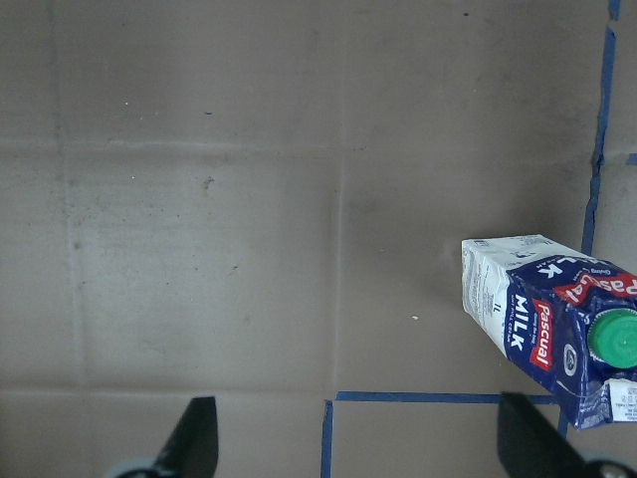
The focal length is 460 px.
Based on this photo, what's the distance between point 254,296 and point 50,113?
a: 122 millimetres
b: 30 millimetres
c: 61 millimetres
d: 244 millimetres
d
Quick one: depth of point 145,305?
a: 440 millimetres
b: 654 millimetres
a
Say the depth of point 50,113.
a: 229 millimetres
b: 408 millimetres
b
